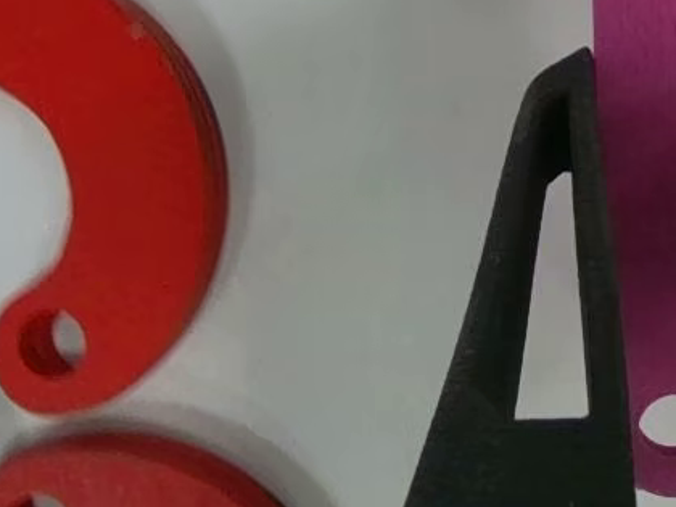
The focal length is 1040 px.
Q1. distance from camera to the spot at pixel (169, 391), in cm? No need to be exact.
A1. 17 cm.

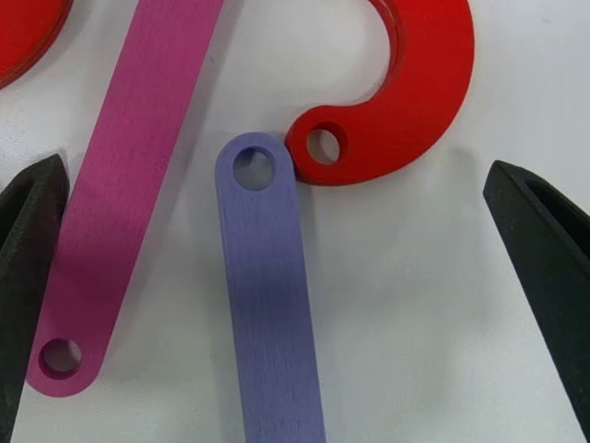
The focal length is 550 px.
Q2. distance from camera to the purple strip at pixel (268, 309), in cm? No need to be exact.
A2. 12 cm.

